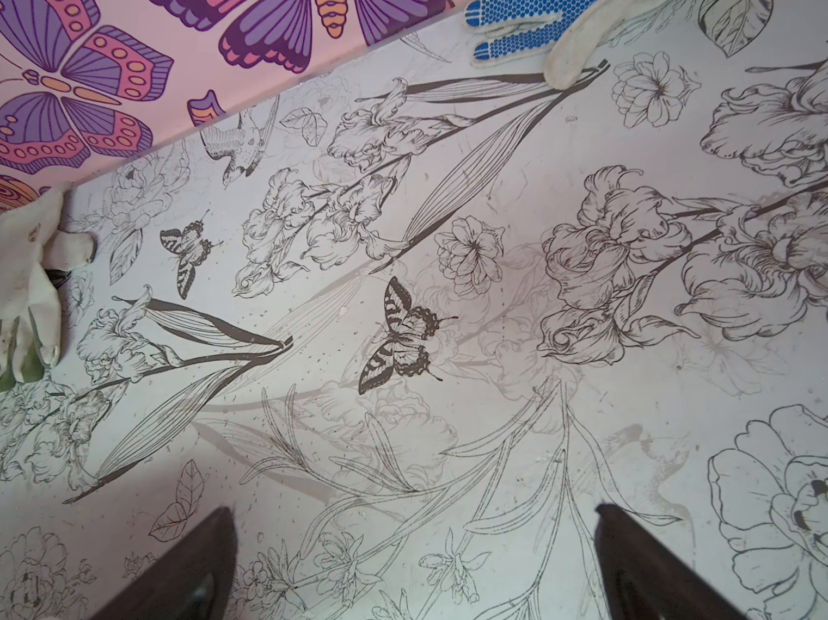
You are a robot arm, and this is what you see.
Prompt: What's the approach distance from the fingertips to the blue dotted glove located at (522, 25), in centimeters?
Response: 33.7 cm

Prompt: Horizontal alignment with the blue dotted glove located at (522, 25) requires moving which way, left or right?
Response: right

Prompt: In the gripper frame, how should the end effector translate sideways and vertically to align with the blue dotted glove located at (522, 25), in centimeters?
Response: 9.3 cm right, then 15.9 cm up

